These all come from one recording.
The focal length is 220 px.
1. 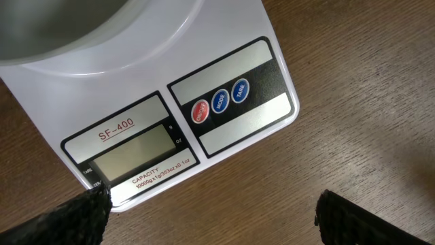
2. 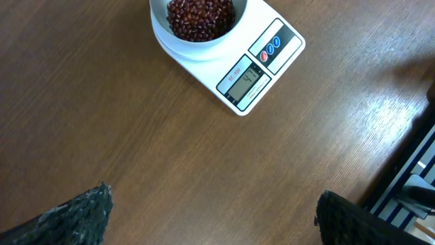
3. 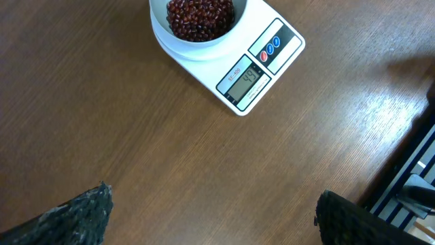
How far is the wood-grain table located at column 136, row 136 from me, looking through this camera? 34.6 cm
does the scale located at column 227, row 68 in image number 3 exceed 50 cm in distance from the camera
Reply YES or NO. NO
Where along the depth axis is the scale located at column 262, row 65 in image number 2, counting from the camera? 33.0 cm
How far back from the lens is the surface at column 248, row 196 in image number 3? 34.0 cm
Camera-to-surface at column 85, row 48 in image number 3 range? 35.3 cm
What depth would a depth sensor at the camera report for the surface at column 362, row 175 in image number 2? 34.0 cm
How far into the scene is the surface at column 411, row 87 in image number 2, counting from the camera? 34.4 cm
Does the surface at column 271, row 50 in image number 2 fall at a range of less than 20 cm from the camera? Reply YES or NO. NO
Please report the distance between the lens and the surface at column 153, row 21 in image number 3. 27.8 cm
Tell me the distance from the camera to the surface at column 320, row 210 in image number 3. 9.6 cm
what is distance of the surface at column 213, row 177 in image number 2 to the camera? 34.1 cm
